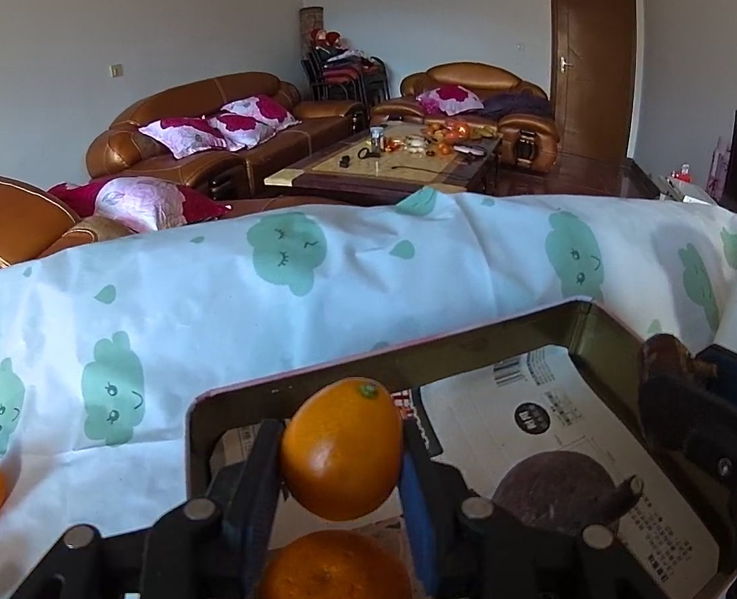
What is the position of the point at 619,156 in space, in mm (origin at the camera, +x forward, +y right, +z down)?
(3554, 2680, -1557)

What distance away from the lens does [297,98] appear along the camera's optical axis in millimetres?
3357

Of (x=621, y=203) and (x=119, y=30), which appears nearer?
(x=621, y=203)

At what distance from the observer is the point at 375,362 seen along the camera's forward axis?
16.6 cm

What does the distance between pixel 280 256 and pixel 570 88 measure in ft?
14.319

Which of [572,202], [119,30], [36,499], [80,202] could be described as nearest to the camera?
[36,499]

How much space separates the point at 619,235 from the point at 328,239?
0.197 meters

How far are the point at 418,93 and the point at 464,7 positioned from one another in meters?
1.133

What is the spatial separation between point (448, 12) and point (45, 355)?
439.7 cm

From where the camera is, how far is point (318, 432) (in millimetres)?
94

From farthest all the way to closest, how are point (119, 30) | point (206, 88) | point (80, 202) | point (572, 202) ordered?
point (206, 88)
point (119, 30)
point (80, 202)
point (572, 202)

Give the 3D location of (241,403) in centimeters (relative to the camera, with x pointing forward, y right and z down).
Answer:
(15.2, -5.0, 4.1)

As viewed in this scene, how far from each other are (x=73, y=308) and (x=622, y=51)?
4647 millimetres

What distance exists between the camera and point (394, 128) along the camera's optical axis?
7.495 feet

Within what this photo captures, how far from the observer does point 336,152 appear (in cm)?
181.0

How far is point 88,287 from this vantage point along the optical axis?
0.201 m

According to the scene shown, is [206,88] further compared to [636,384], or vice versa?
[206,88]

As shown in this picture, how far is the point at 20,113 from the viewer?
1457 millimetres

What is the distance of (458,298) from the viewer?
0.713ft

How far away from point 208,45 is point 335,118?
4.078 ft

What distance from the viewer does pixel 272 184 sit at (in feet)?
5.070

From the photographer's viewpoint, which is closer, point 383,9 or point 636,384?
point 636,384

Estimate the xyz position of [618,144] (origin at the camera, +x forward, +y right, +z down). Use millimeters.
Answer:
(3491, 2652, -1669)
